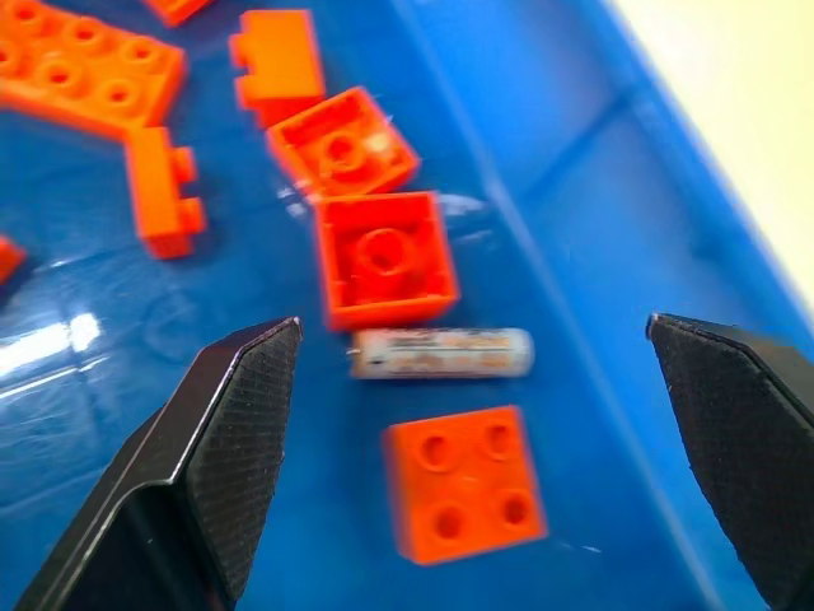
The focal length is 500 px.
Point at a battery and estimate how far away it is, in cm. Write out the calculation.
Position in the image: (383, 353)
Edge pixels: (350, 353), (533, 353)
Size in the image = 533 − 350 = 183 px
True size ≈ 4.8 cm
Distance = focal length × true size / size in the image = 500 × 4.8 / 183 = 13.1 cm
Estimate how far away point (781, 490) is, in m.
0.066
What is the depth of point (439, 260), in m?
0.129
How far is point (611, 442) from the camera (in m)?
0.133
